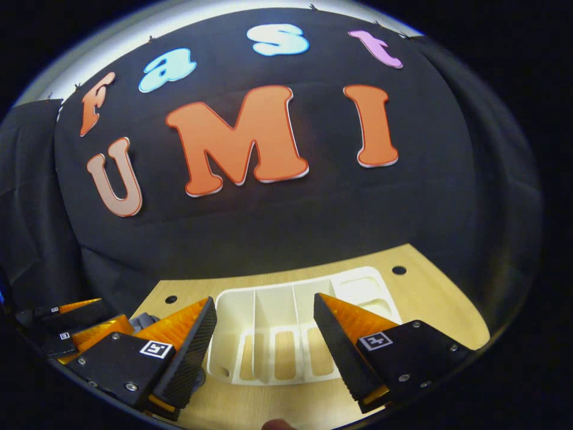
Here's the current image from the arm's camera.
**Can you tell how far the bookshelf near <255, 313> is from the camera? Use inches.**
14.5 in.

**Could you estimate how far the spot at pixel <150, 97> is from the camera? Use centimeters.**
36.3 cm.

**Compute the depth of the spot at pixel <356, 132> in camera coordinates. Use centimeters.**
47.0 cm.

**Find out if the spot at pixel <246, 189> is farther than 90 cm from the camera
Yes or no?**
No.

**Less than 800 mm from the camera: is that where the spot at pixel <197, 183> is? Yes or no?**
Yes.

